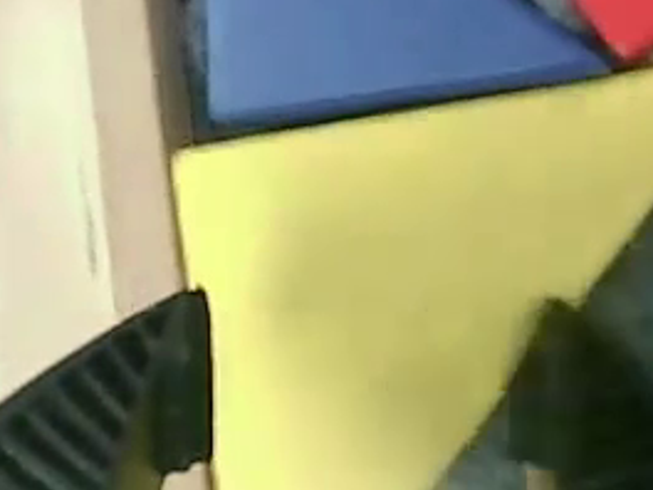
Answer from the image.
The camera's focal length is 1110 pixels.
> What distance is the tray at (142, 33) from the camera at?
roughly 14.3 cm
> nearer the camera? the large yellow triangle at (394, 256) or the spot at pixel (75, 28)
the large yellow triangle at (394, 256)
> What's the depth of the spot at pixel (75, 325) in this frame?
roughly 15.2 cm
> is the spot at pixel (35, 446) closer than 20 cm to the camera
yep
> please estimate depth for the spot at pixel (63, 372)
roughly 10.9 cm
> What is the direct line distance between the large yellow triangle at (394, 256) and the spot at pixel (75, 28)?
roughly 5.8 cm
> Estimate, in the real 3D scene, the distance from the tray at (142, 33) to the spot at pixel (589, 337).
roughly 6.8 cm
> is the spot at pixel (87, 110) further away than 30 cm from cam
nope
